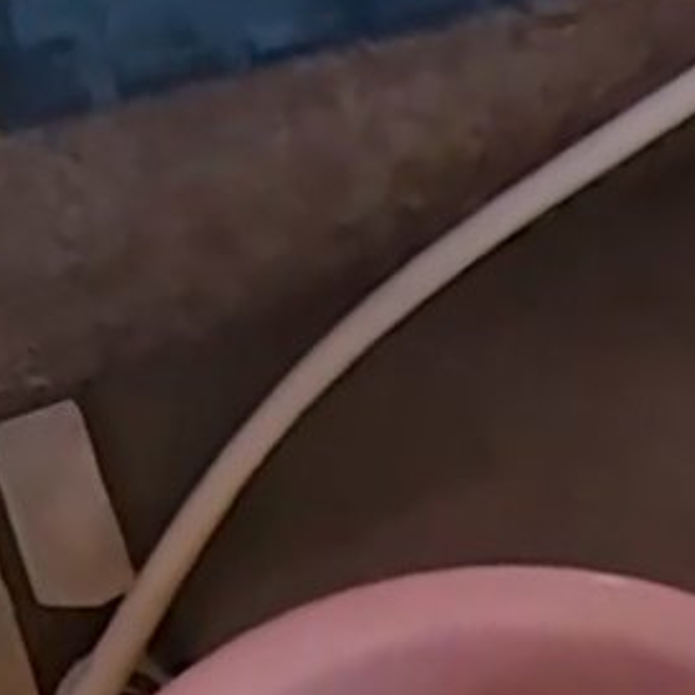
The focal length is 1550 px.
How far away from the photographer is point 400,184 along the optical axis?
2.180ft

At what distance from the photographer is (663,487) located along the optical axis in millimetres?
749

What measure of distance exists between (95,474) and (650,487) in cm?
26.7

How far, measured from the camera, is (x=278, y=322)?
27.88 inches

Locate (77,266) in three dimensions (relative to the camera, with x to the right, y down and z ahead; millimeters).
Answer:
(-108, -33, 617)

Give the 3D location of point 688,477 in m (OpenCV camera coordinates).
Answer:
(0.164, 0.062, 0.745)

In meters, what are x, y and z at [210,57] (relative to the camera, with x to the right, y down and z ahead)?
(-0.047, -0.098, 0.522)

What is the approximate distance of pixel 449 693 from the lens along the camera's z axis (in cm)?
53.6

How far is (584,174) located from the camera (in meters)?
0.626

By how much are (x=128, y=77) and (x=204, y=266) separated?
150 millimetres

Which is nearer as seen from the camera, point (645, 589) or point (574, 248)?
point (645, 589)

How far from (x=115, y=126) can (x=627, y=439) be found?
1.018ft

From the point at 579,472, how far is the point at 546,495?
0.066 ft

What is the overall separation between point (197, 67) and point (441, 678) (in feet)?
0.735

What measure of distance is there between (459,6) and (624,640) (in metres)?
0.229

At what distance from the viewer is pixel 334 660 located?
0.525 meters

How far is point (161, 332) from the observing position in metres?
0.676

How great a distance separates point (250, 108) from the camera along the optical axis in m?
0.573

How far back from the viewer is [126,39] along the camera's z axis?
502 millimetres
